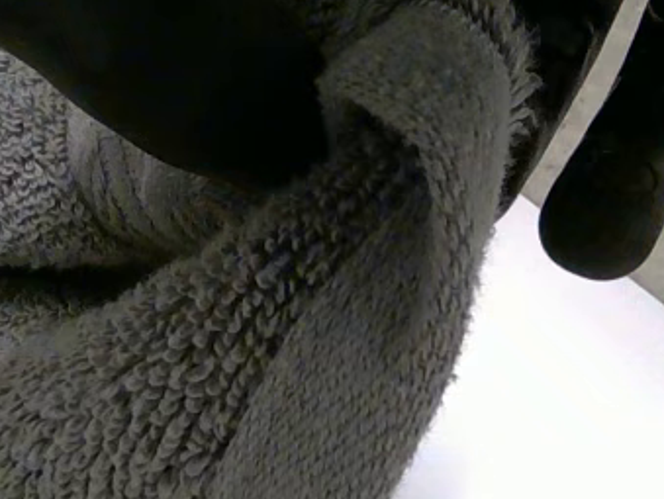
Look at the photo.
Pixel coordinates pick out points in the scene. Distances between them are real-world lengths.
The direct distance between the point at (x=539, y=490) and the point at (x=639, y=362) works out to 179 mm.
From the point at (x=623, y=366) to the point at (x=504, y=243) it is 115 mm.
Seen from the camera, the point at (x=510, y=413) lies at a depth of 398 mm.
The point at (x=623, y=366) lies at roughly 491 mm from the camera.
Given the point at (x=612, y=400) and the point at (x=539, y=490), the farther one from the lens is the point at (x=612, y=400).
Comparing the point at (x=639, y=362) and the point at (x=535, y=419), the smaller distance from the camera belongs to the point at (x=535, y=419).
The point at (x=504, y=243) has a depth from the camera of 537 mm.
Going straight from the point at (x=612, y=400) to the point at (x=535, y=419) covers 76 mm.
